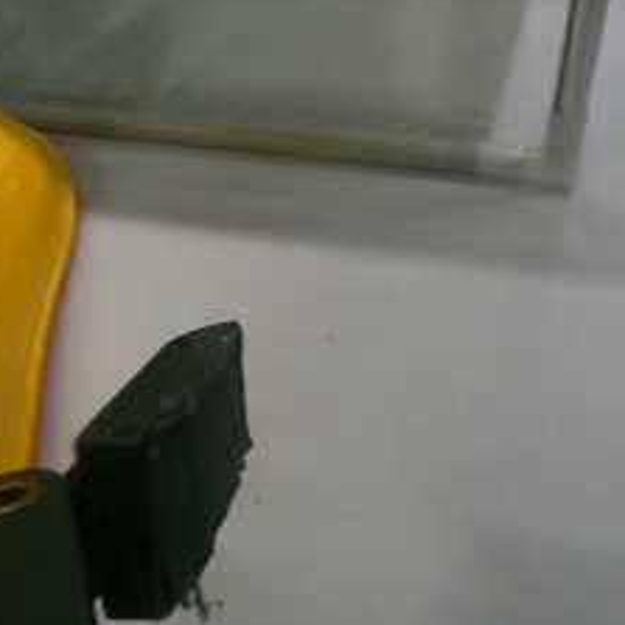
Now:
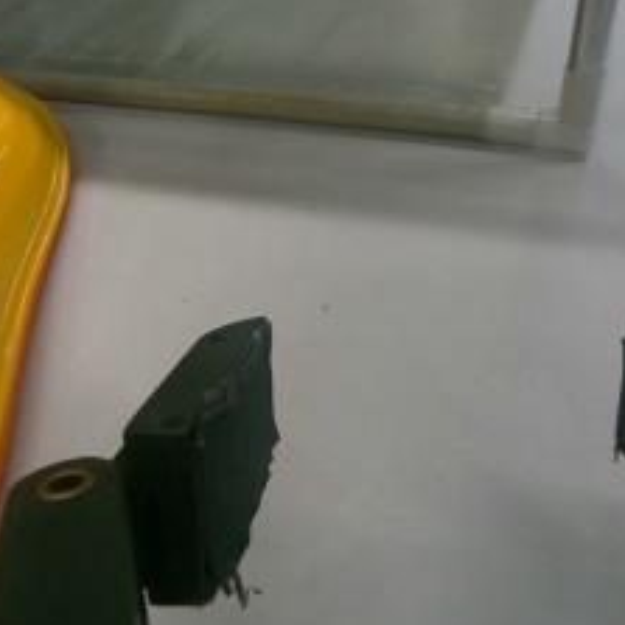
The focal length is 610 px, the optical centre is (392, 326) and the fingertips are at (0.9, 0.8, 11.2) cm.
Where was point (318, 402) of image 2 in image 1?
[321, 428]
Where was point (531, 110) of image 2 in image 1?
[518, 147]
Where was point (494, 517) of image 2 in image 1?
[496, 538]
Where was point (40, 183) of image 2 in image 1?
[48, 217]
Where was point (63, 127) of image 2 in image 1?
[67, 162]
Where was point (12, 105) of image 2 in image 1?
[18, 141]
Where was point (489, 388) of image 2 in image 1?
[486, 414]
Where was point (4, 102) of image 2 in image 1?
[10, 139]
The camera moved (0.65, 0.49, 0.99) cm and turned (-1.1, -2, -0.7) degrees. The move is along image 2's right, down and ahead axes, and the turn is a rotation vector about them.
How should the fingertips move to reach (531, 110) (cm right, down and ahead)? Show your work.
Match in image 1: (518, 147)
Lens distortion: small
Without the rotation = (518, 147) rotated by (1.1, 2, 0.7) degrees = (543, 134)
Parallax in y = 134 − 110 = 24 px
Pixels from centre = 134 − 326 = -192 px
Depth = (focal length × move down − pixels from centre × move ahead) / parallax = (610 × 0.49 − (-192) × 0.99) / 24 = (298.9 − (-190.08)) / 24 = 488.98 / 24 = 20.4 cm
Right of the camera = (x − centre x) × depth / focal length = (531 − 392) × 20.4 / 610 = 4.6 cm
Down from the camera = (y − centre y) × depth / focal length = (110 − 326) × 20.4 / 610 = -7.2 cm
From the fingertips = (right, down, depth) − fingertips = (4.6, -7.2, 20.4) − (0.9, 0.8, 11.2) = (3.7, -8.0, 9.2) cm
Would the fingertips close on that exact spot? no
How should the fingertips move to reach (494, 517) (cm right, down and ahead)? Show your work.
Match in image 1: (496, 538)
Lens distortion: small
Without the rotation = (496, 538) rotated by (1.1, 2, 0.7) degrees = (515, 528)
Parallax in x = 515 − 494 = 21 px
Pixels from centre = 515 − 392 = 123 px
Depth = (focal length × move right − pixels from centre × move ahead) / parallax = (610 × 0.65 − 123 × 0.99) / 21 = (396.5 − 121.77) / 21 = 274.73 / 21 = 13.1 cm
Right of the camera = (x − centre x) × depth / focal length = (494 − 392) × 13.1 / 610 = 2.2 cm
Down from the camera = (y − centre y) × depth / focal length = (517 − 326) × 13.1 / 610 = 4.1 cm
From the fingertips = (right, down, depth) − fingertips = (2.2, 4.1, 13.1) − (0.9, 0.8, 11.2) = (1.3, 3.3, 1.9) cm
Would the fingertips close on that exact spot? no
